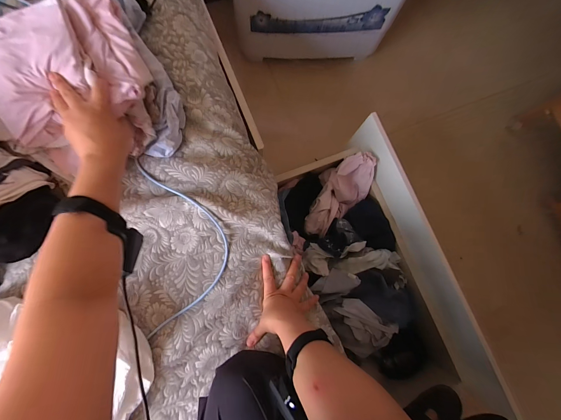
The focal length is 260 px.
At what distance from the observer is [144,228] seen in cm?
50.4

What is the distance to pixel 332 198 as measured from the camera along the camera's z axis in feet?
2.540

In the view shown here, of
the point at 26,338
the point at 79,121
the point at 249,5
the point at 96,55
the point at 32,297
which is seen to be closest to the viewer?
the point at 26,338

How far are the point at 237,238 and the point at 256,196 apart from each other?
91 mm

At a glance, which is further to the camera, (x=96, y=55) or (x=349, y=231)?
(x=349, y=231)

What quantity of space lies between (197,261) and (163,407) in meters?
0.250

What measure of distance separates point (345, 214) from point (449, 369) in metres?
0.507

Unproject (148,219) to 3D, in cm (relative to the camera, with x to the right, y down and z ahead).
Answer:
(-24.9, 1.9, 49.5)

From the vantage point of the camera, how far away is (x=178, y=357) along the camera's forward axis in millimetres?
453

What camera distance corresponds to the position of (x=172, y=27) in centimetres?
55.5

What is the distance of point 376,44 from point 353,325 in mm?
1098

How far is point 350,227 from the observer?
725 mm

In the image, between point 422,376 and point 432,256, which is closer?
point 432,256

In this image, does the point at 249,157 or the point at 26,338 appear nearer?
the point at 26,338

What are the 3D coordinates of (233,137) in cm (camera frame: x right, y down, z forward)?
(-9.6, -14.8, 53.2)

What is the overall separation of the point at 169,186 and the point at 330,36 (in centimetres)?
87.6

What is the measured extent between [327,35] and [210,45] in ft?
1.940

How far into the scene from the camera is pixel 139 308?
1.552ft

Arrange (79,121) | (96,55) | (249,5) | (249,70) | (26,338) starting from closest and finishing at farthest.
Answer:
(26,338) → (79,121) → (96,55) → (249,5) → (249,70)

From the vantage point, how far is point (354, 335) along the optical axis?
2.313 feet

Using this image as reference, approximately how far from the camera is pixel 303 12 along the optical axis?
0.886m

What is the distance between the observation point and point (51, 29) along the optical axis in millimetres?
412

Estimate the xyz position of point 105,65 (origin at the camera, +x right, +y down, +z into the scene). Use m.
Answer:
(-0.290, -0.241, 0.442)
